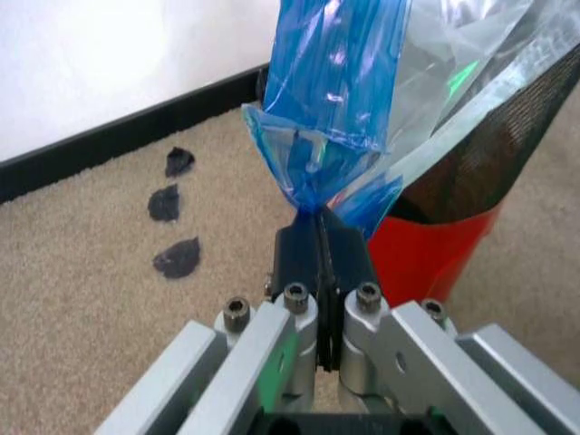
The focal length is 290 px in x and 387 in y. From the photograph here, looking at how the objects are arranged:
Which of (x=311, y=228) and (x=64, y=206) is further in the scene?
(x=64, y=206)

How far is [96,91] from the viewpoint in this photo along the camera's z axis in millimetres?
453

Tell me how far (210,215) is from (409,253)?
0.975ft

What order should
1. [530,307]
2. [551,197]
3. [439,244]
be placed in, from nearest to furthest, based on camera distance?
[439,244] → [530,307] → [551,197]

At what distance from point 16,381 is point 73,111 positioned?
0.965ft

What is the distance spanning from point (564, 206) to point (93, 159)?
0.734m

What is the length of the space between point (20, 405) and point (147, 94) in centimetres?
36.1

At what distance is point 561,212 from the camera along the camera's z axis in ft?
1.355

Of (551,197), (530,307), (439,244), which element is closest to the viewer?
(439,244)

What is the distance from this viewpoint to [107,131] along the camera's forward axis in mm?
481

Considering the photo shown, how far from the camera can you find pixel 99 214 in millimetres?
441

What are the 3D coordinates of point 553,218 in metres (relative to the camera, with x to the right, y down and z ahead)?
(0.373, -0.001, 0.408)

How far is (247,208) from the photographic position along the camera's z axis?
0.440 metres

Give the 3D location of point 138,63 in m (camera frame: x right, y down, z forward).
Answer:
(-0.240, -0.186, 0.463)

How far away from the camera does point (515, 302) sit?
34.4 centimetres

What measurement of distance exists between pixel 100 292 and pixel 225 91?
333 millimetres

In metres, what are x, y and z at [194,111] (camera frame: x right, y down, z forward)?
(-0.174, -0.149, 0.540)

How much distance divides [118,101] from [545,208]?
2.183 ft

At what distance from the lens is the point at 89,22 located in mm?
409

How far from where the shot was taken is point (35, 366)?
0.323 metres

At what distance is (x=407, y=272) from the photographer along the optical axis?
0.234 meters

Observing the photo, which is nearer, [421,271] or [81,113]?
[421,271]
